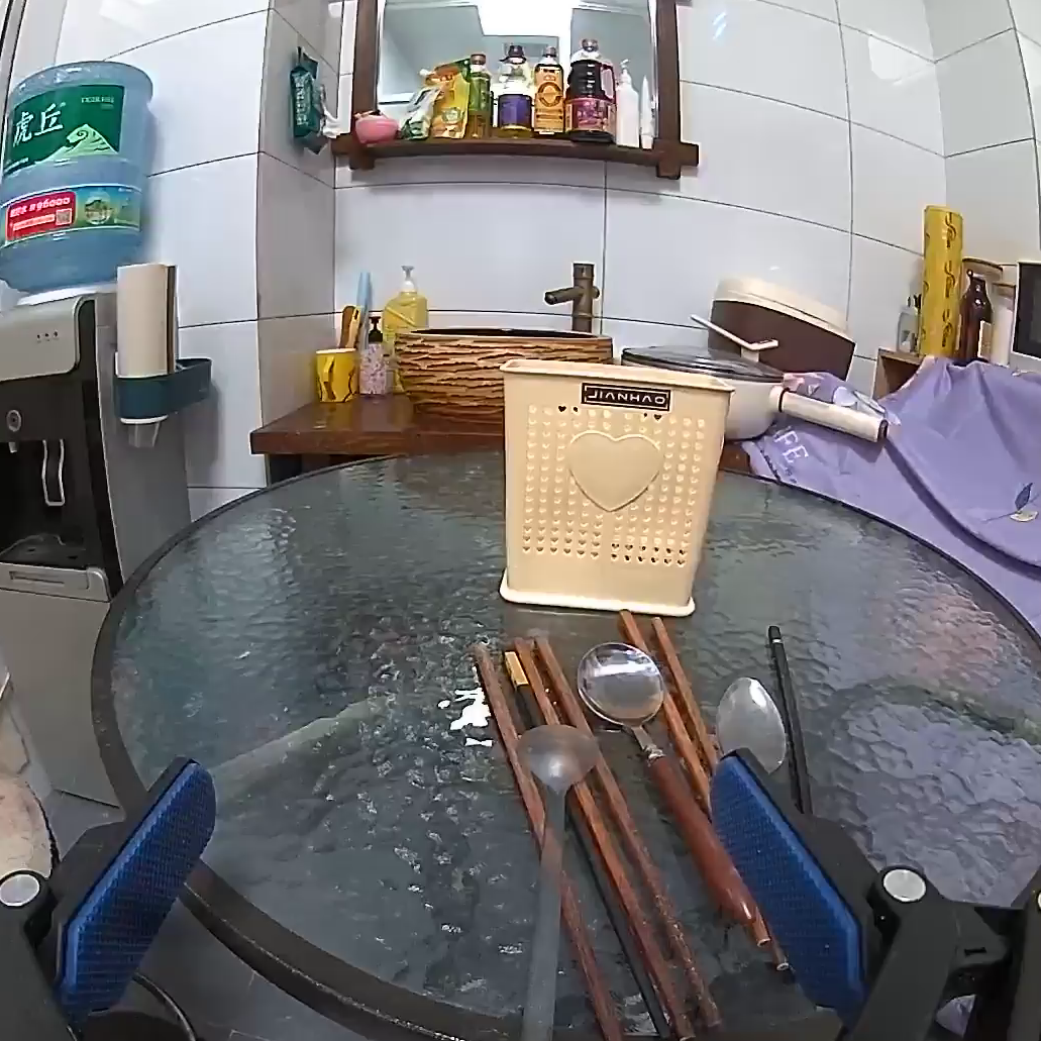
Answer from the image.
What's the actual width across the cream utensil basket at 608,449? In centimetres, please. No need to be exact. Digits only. 13
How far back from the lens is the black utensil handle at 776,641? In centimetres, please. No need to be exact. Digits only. 36
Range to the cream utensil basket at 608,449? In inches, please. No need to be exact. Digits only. 14
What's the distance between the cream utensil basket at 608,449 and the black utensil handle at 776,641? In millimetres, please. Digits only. 164
